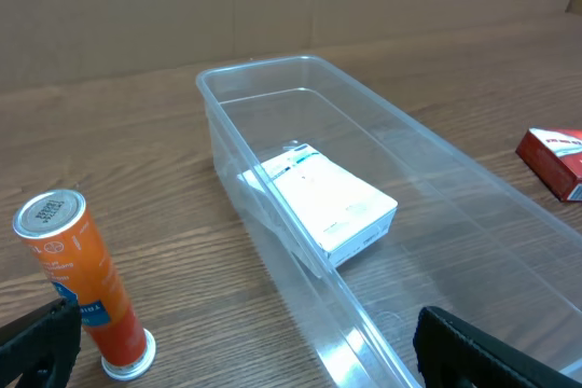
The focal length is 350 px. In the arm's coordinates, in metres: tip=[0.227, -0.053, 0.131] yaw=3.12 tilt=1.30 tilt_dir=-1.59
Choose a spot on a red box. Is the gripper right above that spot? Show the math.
Red box: at (560, 162)
Going straight down, the gripper lands: below the image
Gap right in the image ≈ 0.307 m
Gap up in the image ≈ 0.231 m
Image right, in the arm's axes = (cos(yaw), sin(yaw)) = (cos(3.12), sin(3.12)) = (-1.000, 0.022)
Image up, in the arm's axes = (-sin(yaw), cos(yaw)) = (-0.022, -1.000)
Move = gap right × image right + gap up × image up = 0.307 × (-1.000, 0.022) + 0.231 × (-0.022, -1.000) = (-0.312, -0.224) m
New position = tip + move = (0.227, -0.053) + (-0.312, -0.224) = (-0.085, -0.277) m
Distance to move = √((-0.312)² + (-0.224)²) = 0.384 m
Lined up (within 0.02 m)? 0.384 ≥ 0.02, so no
